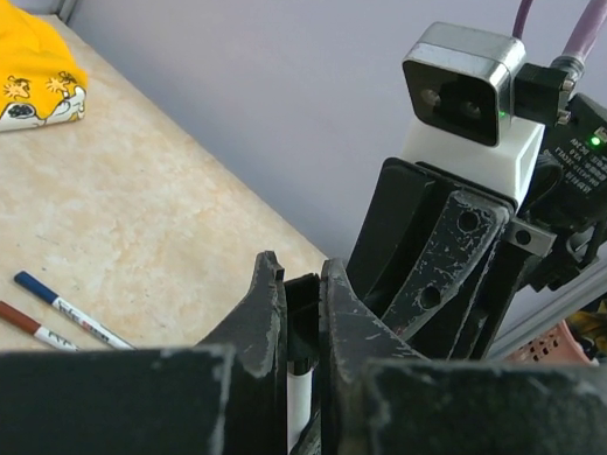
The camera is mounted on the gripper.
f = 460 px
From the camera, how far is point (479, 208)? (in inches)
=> 6.8
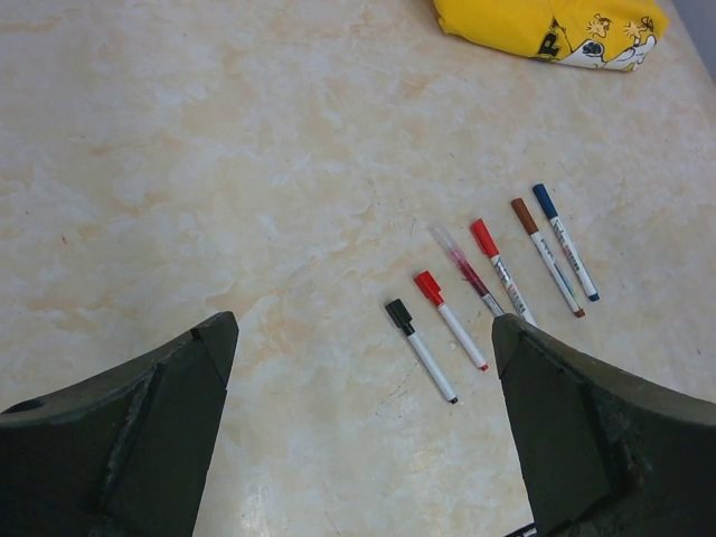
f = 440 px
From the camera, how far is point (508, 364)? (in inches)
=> 5.3
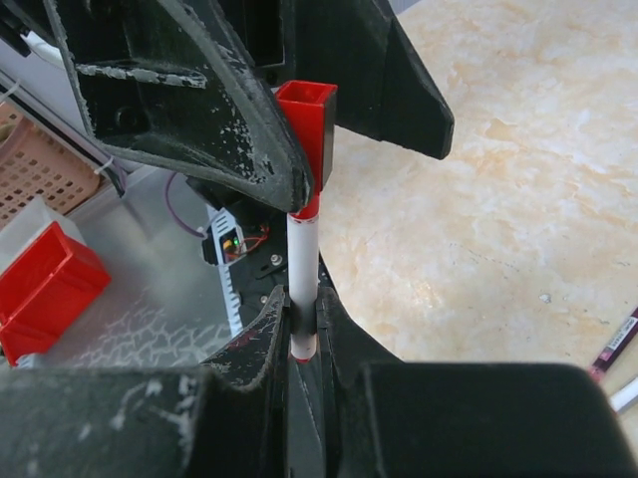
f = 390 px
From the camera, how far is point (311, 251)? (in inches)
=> 4.5
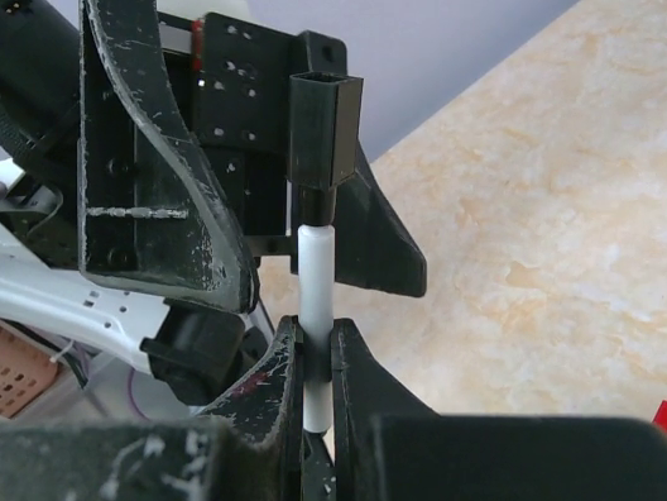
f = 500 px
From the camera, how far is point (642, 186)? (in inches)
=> 18.0
